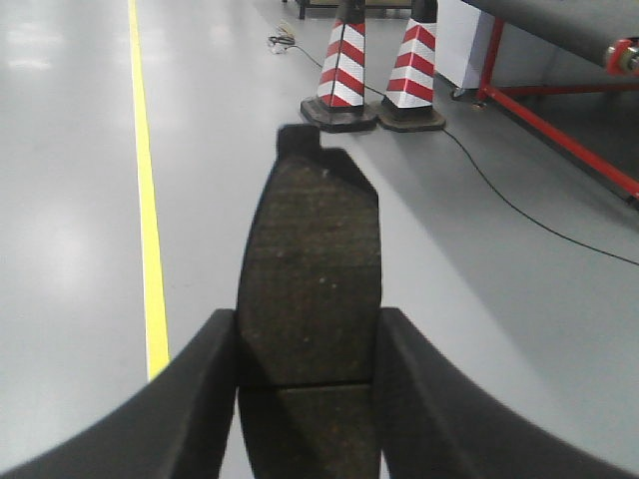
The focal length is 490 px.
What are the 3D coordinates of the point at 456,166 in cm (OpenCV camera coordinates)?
(71.5, -24.7, 236.1)

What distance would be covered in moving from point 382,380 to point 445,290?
1603mm

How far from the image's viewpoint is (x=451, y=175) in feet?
7.49

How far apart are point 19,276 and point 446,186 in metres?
1.68

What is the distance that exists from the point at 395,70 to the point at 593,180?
43.75 inches

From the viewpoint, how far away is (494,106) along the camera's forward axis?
299.1 centimetres

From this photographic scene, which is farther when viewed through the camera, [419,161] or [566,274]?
[419,161]

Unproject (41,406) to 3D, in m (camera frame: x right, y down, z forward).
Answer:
(-0.630, 0.448, 1.174)

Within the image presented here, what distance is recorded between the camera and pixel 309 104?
266.3 centimetres

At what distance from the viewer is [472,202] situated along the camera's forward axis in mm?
2104

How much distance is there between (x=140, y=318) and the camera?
1.42 meters

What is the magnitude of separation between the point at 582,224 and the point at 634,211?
301 mm

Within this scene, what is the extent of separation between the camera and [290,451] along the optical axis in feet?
0.37

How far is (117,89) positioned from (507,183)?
2.12 m

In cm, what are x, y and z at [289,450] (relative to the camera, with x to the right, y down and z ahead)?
(-0.4, 5.3, 11.3)

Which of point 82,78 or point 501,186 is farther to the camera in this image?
point 82,78

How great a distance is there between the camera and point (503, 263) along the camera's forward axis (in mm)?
1775

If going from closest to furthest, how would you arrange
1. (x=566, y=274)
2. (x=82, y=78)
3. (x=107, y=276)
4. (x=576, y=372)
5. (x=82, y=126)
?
(x=576, y=372)
(x=107, y=276)
(x=566, y=274)
(x=82, y=126)
(x=82, y=78)

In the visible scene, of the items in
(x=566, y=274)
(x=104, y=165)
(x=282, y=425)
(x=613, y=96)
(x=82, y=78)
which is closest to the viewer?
(x=282, y=425)

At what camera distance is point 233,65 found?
3243 millimetres

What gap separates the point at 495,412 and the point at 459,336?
4.893 feet

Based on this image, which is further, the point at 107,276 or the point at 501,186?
the point at 501,186

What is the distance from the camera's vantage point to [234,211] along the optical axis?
74.43 inches
